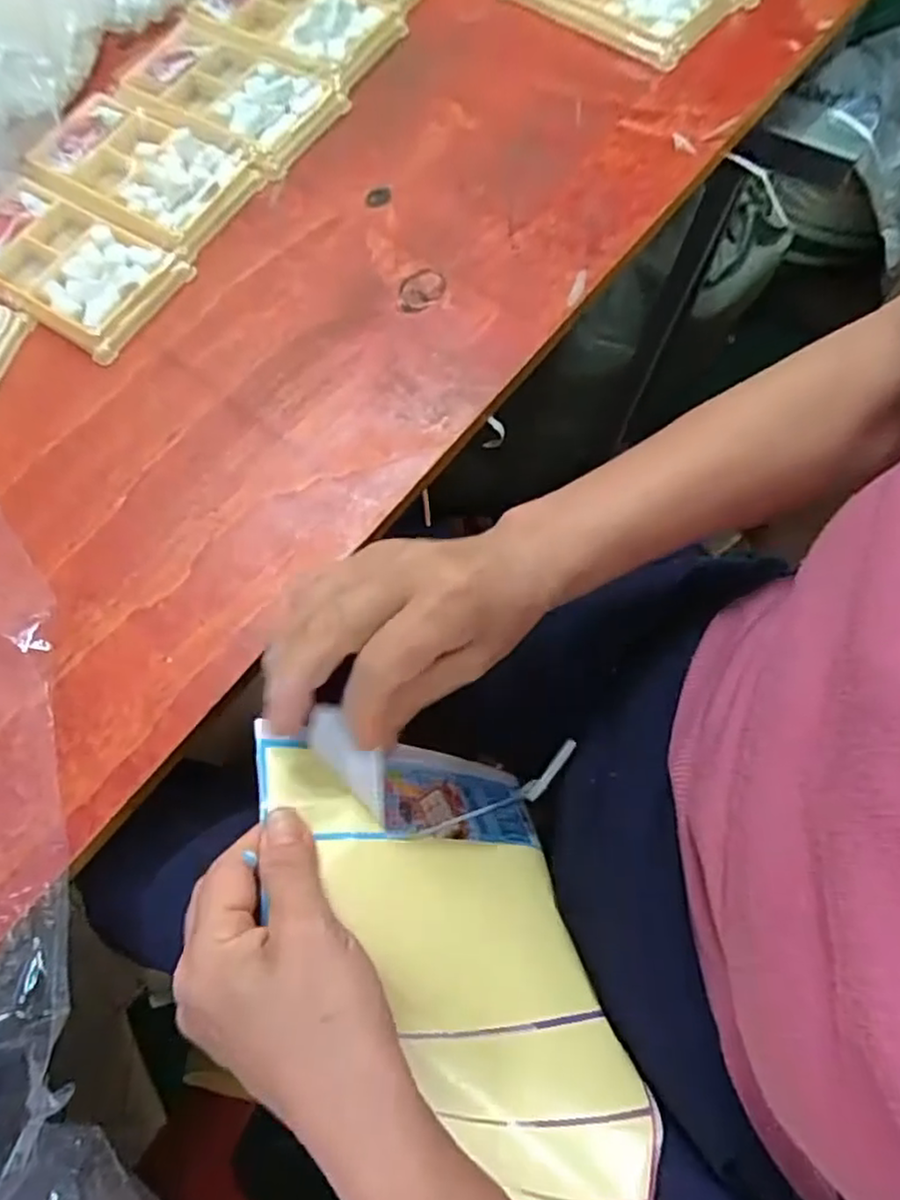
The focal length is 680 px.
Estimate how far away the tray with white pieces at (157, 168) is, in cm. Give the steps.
Edge pixels: (57, 126), (233, 215)
Actual span ≈ 11.8 cm
Span in the image = √((233 - 57)² + (215 - 126)²) = 197 px
Distance from the camera = focal length × actual span / span in the image = 680 × 11.8 / 197 = 40.7 cm
